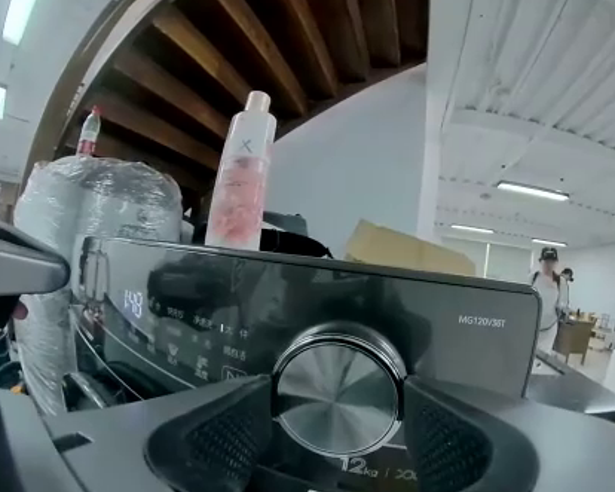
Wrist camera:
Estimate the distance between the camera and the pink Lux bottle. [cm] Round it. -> 26 centimetres
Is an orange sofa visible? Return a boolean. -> false
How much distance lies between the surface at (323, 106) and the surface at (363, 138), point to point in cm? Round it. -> 42 centimetres
